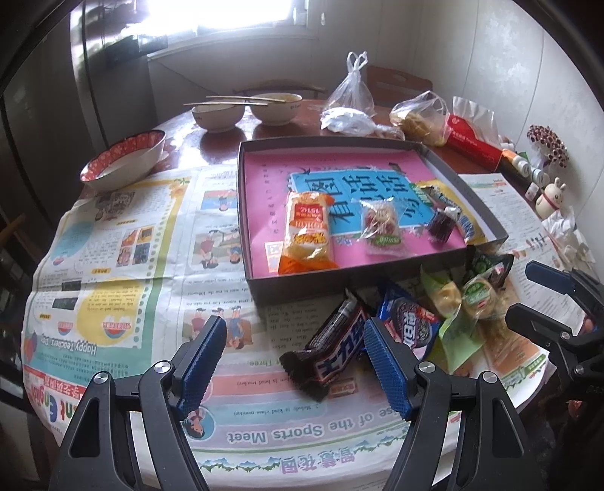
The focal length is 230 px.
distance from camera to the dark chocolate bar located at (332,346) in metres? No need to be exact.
~0.14 metres
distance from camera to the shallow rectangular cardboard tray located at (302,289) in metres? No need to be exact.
~0.17 metres
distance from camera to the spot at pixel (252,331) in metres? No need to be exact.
~0.17 metres
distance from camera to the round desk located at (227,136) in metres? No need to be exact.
~0.40 metres
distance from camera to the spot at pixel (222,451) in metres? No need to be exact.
~0.11 metres
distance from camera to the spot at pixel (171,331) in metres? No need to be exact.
~0.16 metres
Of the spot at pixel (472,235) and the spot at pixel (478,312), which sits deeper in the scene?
The spot at pixel (472,235)
